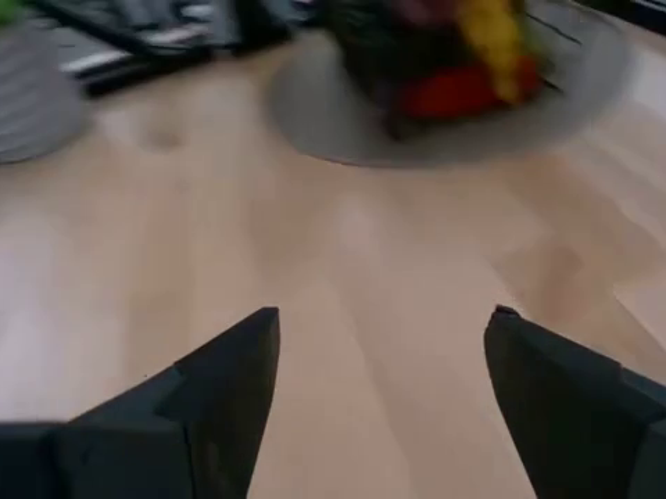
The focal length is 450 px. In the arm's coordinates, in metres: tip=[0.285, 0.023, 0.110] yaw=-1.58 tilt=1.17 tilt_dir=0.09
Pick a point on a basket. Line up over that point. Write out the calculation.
Basket: at (443, 56)
Where the gripper would land: (438, 492)
Gap right in the picture ≈ 0.056 m
Gap up in the picture ≈ 0.314 m
Picture right, in the arm's axes = (cos(yaw), sin(yaw)) = (cos(-1.58), sin(-1.58)) = (-0.009, -1.000)
Picture up, in the arm's axes = (-sin(yaw), cos(yaw)) = (1.000, -0.009)
Move = gap right × picture right + gap up × picture up = 0.056 × (-0.009, -1.000) + 0.314 × (1.000, -0.009) = (0.313, -0.059) m
Goal = tip + move = (0.285, 0.023) + (0.313, -0.059) = (0.598, -0.036) m
Distance to move = √(0.313² + (-0.059)²) = 0.319 m
Already lined up (within 0.02 m)? 0.319 ≥ 0.02, so no
